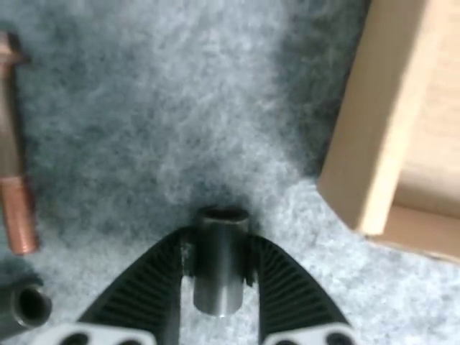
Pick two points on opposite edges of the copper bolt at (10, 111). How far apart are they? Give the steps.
Physical size: about 7.2 cm
Opposite edges: (5, 33), (21, 253)
Size in the image = sqrt((21 - 5)^2 + (253 - 33)^2) = 221 px
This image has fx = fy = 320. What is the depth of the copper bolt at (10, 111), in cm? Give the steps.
Depth = focal length * physical size / size in the image = 320 * 7.2 / 221 = 10.4 cm
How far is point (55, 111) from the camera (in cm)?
10.7
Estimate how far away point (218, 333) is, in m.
0.127
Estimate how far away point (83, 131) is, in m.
0.108
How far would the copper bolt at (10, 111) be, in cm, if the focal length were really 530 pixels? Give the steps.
Depth = focal length * physical size / size in the image = 530 * 7.2 / 221 = 17.3 cm
